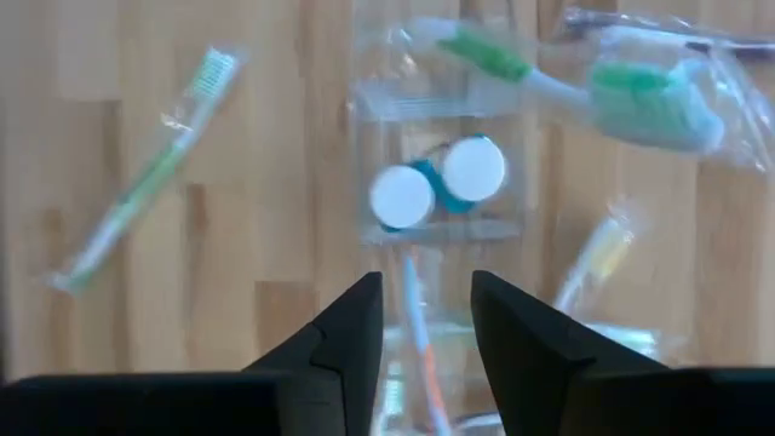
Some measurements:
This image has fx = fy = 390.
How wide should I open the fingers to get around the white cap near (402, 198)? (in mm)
23 millimetres

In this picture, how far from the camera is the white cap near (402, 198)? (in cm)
13.9 centimetres

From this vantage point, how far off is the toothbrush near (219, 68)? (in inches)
9.2 inches

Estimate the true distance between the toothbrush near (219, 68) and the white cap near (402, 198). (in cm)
16.6 centimetres

